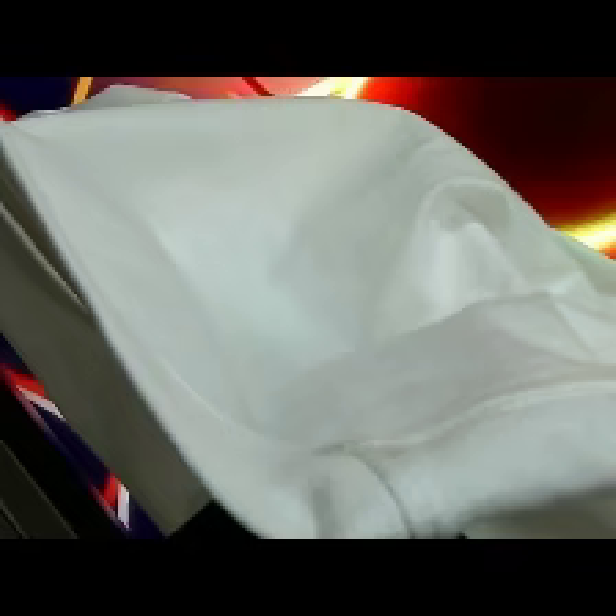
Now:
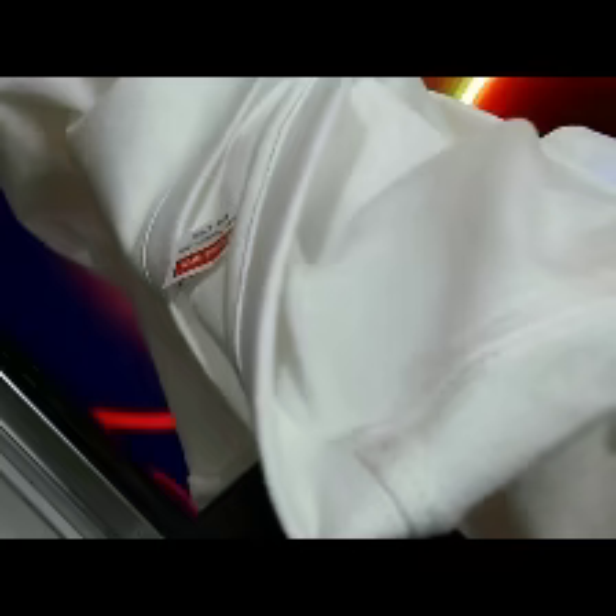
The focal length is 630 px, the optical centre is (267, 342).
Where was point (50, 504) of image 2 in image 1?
out of view
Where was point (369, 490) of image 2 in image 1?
moved
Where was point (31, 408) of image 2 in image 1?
[52, 509]
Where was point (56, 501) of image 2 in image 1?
out of view
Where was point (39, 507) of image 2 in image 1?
out of view
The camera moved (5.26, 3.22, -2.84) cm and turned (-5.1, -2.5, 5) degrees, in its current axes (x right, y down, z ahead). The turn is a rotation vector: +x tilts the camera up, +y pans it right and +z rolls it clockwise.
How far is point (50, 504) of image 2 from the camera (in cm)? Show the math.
Same point in image 1: out of view, so can't triangulate
Estimated depth ≈ 42.0 cm
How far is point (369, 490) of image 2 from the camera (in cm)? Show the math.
Same point in image 1: it moved, so can't triangulate
Estimated depth ≈ 10.8 cm
